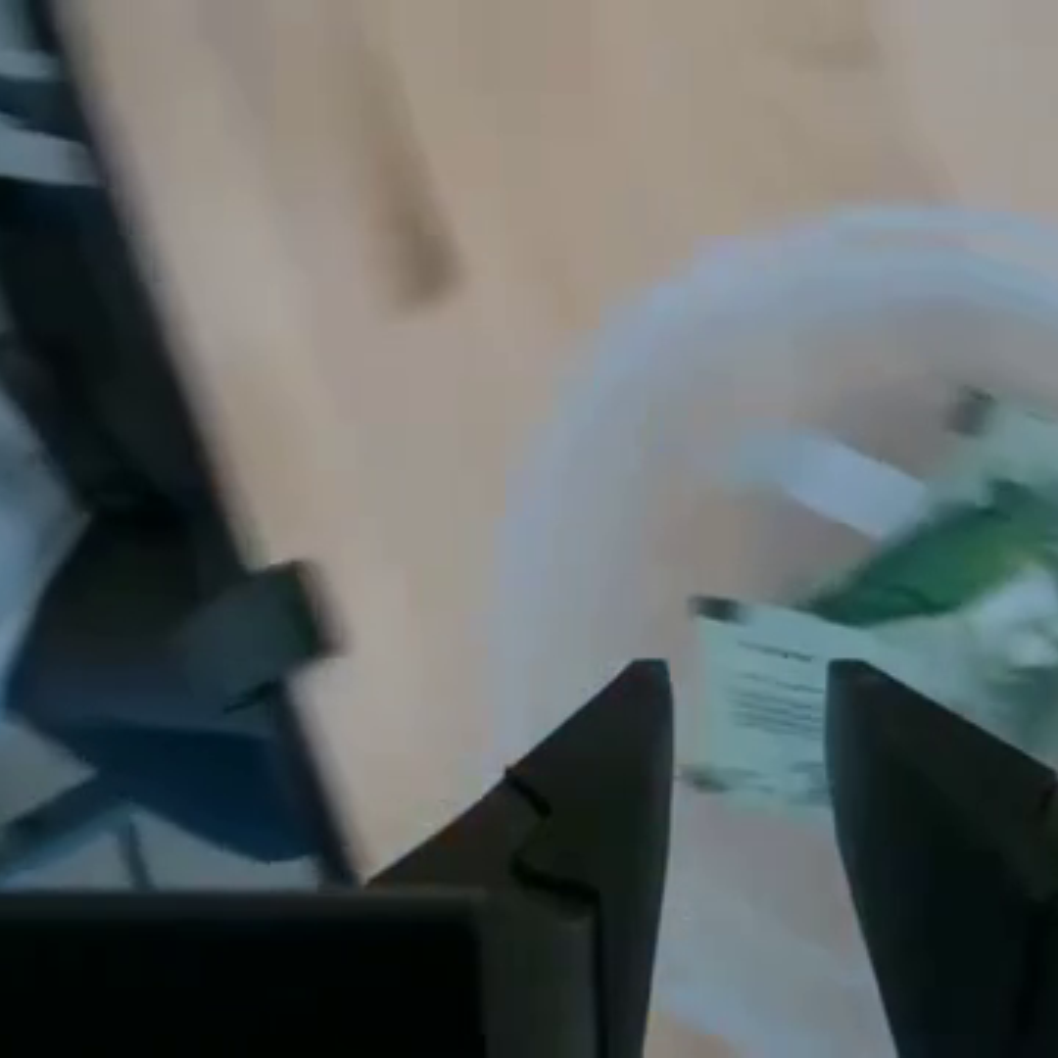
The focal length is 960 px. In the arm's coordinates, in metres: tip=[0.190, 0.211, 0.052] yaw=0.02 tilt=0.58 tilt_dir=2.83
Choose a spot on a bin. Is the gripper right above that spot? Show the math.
Bin: pixel (971, 242)
Where the gripper would land: (865, 614)
Gap right in the image ≈ 0.007 m
Gap up in the image ≈ 0.056 m
Image right, in the arm's axes = (cos(yaw), sin(yaw)) = (cos(0.02), sin(0.02)) = (1.000, 0.020)
Image up, in the arm's axes = (-sin(yaw), cos(yaw)) = (-0.020, 1.000)
Move = gap right × image right + gap up × image up = 0.007 × (1.000, 0.020) + 0.056 × (-0.020, 1.000) = (0.006, 0.056) m
Target = tip + move = (0.190, 0.211) + (0.006, 0.056) = (0.196, 0.267) m
Length of the move = √(0.006² + 0.056²) = 0.056 m
Lined up (within 0.02 m)? 0.056 ≥ 0.02, so no
